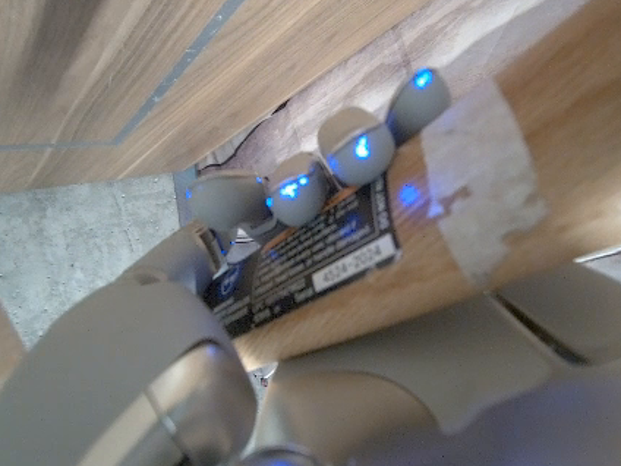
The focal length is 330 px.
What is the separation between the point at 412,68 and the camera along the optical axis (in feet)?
1.584

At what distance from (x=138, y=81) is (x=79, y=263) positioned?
456mm

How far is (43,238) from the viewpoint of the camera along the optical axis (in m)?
0.663

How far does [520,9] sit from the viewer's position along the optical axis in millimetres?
387

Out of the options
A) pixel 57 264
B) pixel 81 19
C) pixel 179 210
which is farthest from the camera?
pixel 179 210

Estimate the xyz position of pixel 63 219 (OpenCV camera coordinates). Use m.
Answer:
(-0.513, -0.027, 0.693)

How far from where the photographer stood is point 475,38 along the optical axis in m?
0.424

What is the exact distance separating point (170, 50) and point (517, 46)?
418 millimetres

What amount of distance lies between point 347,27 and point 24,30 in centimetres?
35.4

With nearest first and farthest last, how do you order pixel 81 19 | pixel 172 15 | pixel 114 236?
pixel 81 19 < pixel 172 15 < pixel 114 236

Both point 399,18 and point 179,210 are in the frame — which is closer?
point 399,18

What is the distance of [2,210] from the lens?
2.050 ft

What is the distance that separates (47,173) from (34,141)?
0.153 m

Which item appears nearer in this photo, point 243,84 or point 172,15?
point 172,15

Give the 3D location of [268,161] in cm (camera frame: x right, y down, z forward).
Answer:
(-9.2, -14.6, 72.6)

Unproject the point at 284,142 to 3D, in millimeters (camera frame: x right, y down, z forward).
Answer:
(-53, -173, 679)

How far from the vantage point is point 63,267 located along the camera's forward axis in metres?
0.677

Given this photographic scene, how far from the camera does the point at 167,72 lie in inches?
16.31

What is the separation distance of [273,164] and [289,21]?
0.346 m

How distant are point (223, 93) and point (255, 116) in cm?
15.2

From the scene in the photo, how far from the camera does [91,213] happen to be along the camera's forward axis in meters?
0.733

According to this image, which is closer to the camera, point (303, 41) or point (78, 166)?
point (303, 41)

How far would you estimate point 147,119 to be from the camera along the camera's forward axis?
523mm
